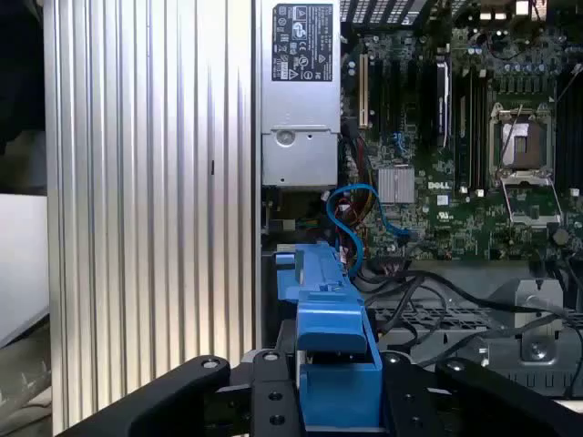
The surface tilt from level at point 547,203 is 6 deg.
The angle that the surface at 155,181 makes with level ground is 0 deg.
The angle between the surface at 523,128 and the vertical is 88 deg.
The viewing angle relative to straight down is 1 deg.
